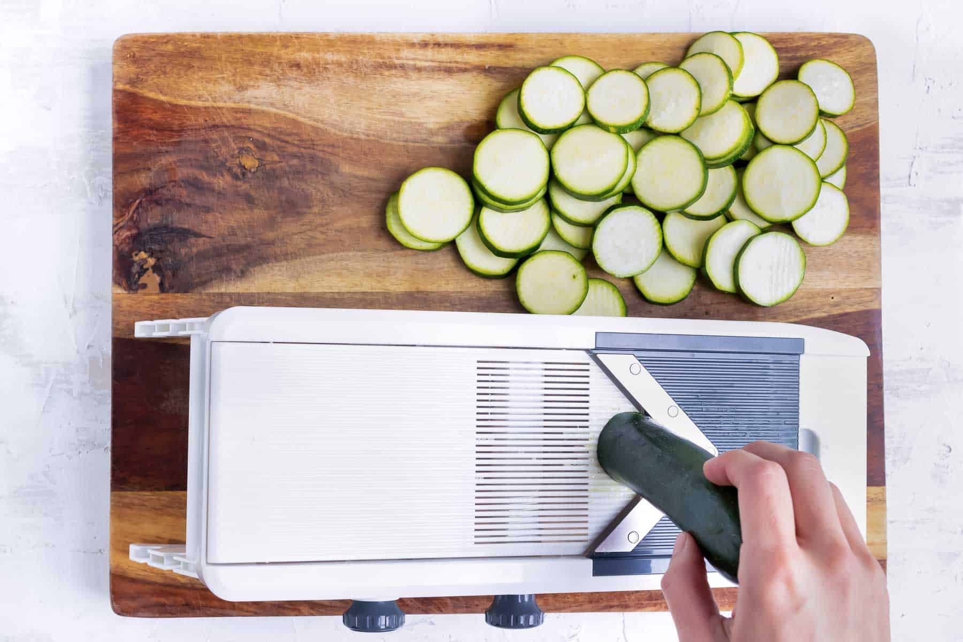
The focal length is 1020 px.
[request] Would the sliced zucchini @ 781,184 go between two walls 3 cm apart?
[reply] no
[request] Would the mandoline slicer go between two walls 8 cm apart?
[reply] no
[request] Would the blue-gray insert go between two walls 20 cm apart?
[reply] yes
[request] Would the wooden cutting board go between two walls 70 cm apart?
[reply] yes
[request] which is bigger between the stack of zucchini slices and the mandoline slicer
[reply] That's the mandoline slicer.
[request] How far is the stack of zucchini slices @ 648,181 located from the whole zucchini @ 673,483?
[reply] Around 21.1 cm, point to point.
